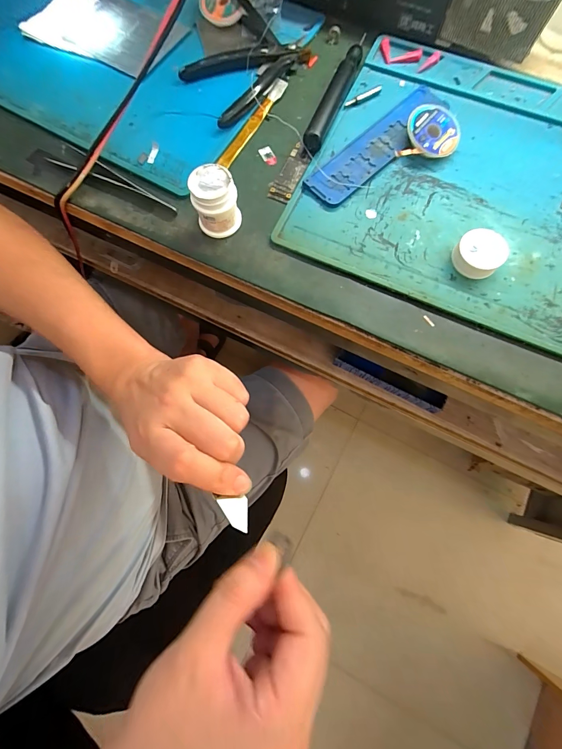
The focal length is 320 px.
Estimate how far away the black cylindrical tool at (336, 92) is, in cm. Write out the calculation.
Edge pixels: (361, 42), (306, 152)
True size across the line of sight: about 10.7 cm
Size in pixels = sqrt((361 - 306)^2 + (152 - 42)^2) = 123 px
Distance from the camera = focal length * true size / size in pixels = 320 * 10.7 / 123 = 27.8 cm
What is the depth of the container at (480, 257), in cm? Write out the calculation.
Edge pixels: (451, 253), (509, 253)
True size across the line of sight: about 4.3 cm
Size in pixels = 509 - 451 = 58 px
Distance from the camera = focal length * true size / size in pixels = 320 * 4.3 / 58 = 23.7 cm
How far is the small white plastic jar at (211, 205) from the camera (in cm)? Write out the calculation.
Edge pixels: (203, 164), (227, 237)
True size across the line of sight: about 5.9 cm
Size in pixels = sqrt((227 - 203)^2 + (237 - 164)^2) = 77 px
Distance from the camera = focal length * true size / size in pixels = 320 * 5.9 / 77 = 24.5 cm
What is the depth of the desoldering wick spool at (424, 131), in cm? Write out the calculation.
Edge pixels: (396, 156), (453, 115)
True size across the line of sight: about 5.8 cm
Size in pixels = sqrt((453 - 396)^2 + (156 - 115)^2) = 70 px
Distance from the camera = focal length * true size / size in pixels = 320 * 5.8 / 70 = 26.5 cm
